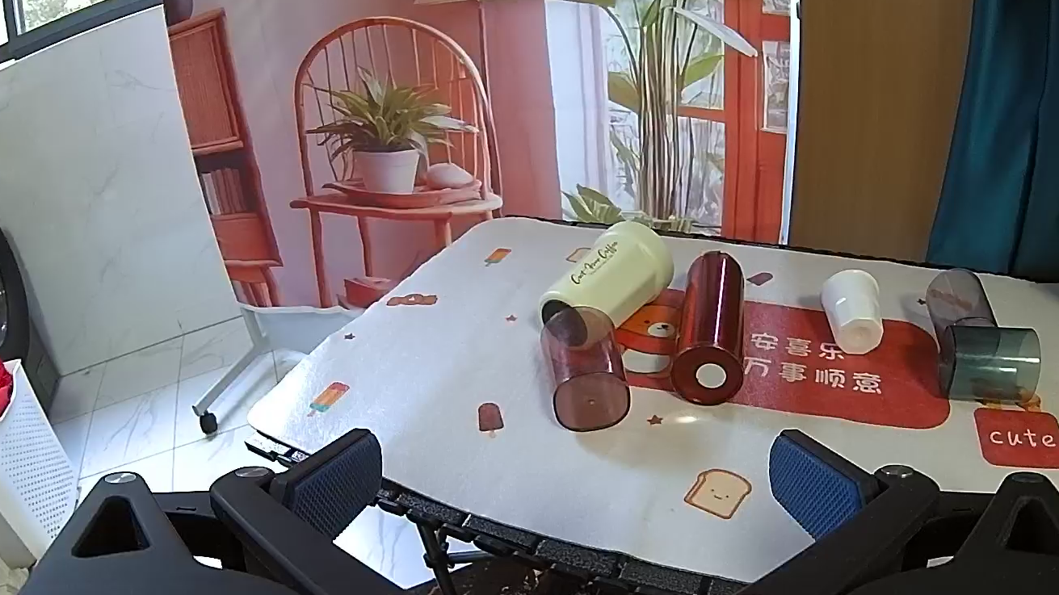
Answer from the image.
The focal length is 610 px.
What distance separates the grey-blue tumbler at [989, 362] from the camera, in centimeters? 44.5 centimeters
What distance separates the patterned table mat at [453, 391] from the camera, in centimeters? 54.6 centimeters
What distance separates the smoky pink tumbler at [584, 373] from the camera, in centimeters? 46.5 centimeters
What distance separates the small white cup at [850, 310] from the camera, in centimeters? 54.2 centimeters
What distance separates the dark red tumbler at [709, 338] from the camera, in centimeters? 50.0 centimeters
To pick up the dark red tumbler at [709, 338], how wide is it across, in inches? 2.2 inches
